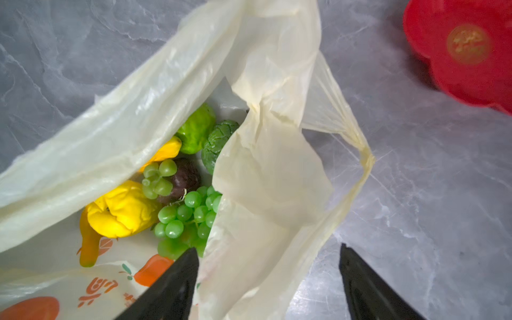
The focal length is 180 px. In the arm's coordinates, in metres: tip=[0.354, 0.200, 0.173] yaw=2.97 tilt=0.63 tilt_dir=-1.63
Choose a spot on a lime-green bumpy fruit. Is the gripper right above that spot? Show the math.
Lime-green bumpy fruit: pixel (196, 131)
Spot straight below the gripper: (274, 212)
Gap right in the image ≈ -0.093 m
Gap up in the image ≈ 0.098 m
Image right, in the arm's axes = (cos(yaw), sin(yaw)) = (cos(2.97), sin(2.97)) = (-0.985, 0.171)
Image up, in the arm's axes = (-sin(yaw), cos(yaw)) = (-0.171, -0.985)
Move = gap right · image right + gap up · image up = -0.093 · (-0.985, 0.171) + 0.098 · (-0.171, -0.985) = (0.075, -0.112) m
Target = tip + move = (0.354, 0.200) + (0.075, -0.112) = (0.429, 0.088) m
Length of the move = √(0.075² + (-0.112)²) = 0.135 m
Lined up (within 0.02 m)? 0.135 ≥ 0.02, so no
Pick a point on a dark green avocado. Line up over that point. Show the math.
Dark green avocado: pixel (219, 141)
Spot straight below the gripper: (274, 212)
Gap right in the image ≈ -0.067 m
Gap up in the image ≈ 0.086 m
Image right, in the arm's axes = (cos(yaw), sin(yaw)) = (cos(2.97), sin(2.97)) = (-0.985, 0.171)
Image up, in the arm's axes = (-sin(yaw), cos(yaw)) = (-0.171, -0.985)
Move = gap right · image right + gap up · image up = -0.067 · (-0.985, 0.171) + 0.086 · (-0.171, -0.985) = (0.051, -0.096) m
Target = tip + move = (0.354, 0.200) + (0.051, -0.096) = (0.405, 0.104) m
Length of the move = √(0.051² + (-0.096)²) = 0.109 m
Lined up to begin with (within 0.02 m)? 0.109 ≥ 0.02, so no
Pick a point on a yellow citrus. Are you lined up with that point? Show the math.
Yellow citrus: pixel (122, 213)
Spot straight below the gripper: (274, 212)
Gap right in the image ≈ -0.170 m
Gap up in the image ≈ 0.006 m
Image right, in the arm's axes = (cos(yaw), sin(yaw)) = (cos(2.97), sin(2.97)) = (-0.985, 0.171)
Image up, in the arm's axes = (-sin(yaw), cos(yaw)) = (-0.171, -0.985)
Move = gap right · image right + gap up · image up = -0.170 · (-0.985, 0.171) + 0.006 · (-0.171, -0.985) = (0.166, -0.035) m
Target = tip + move = (0.354, 0.200) + (0.166, -0.035) = (0.520, 0.165) m
Length of the move = √(0.166² + (-0.035)²) = 0.170 m
Lined up (within 0.02 m)? 0.170 ≥ 0.02, so no
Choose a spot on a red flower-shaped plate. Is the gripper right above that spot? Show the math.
Red flower-shaped plate: pixel (465, 50)
Spot straight below the gripper: (274, 212)
Gap right in the image ≈ 0.290 m
Gap up in the image ≈ 0.224 m
Image right, in the arm's axes = (cos(yaw), sin(yaw)) = (cos(2.97), sin(2.97)) = (-0.985, 0.171)
Image up, in the arm's axes = (-sin(yaw), cos(yaw)) = (-0.171, -0.985)
Move = gap right · image right + gap up · image up = 0.290 · (-0.985, 0.171) + 0.224 · (-0.171, -0.985) = (-0.324, -0.171) m
Target = tip + move = (0.354, 0.200) + (-0.324, -0.171) = (0.030, 0.029) m
Length of the move = √((-0.324)² + (-0.171)²) = 0.366 m
Lined up (within 0.02 m)? 0.366 ≥ 0.02, so no
